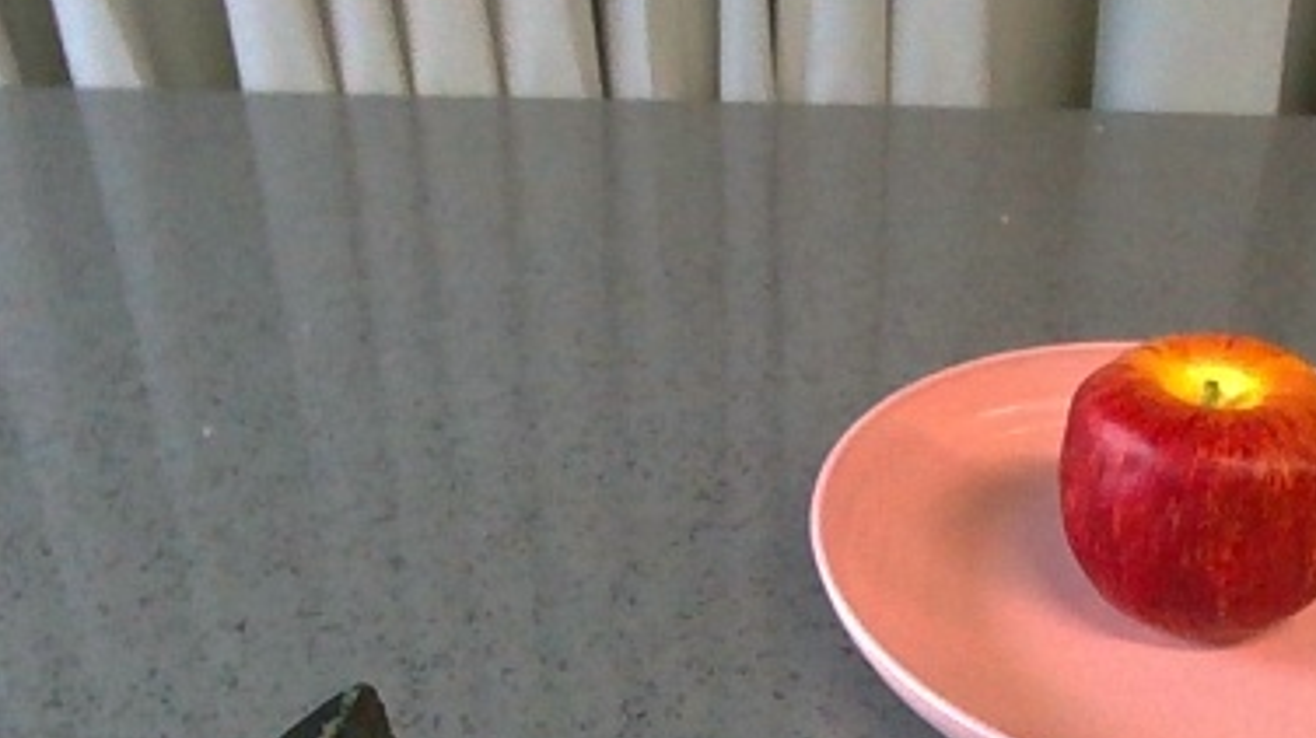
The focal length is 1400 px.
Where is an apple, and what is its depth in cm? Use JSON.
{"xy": [1209, 452], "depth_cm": 31.0}
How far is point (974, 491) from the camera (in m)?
0.399
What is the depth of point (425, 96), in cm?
73.0
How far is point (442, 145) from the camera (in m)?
0.668
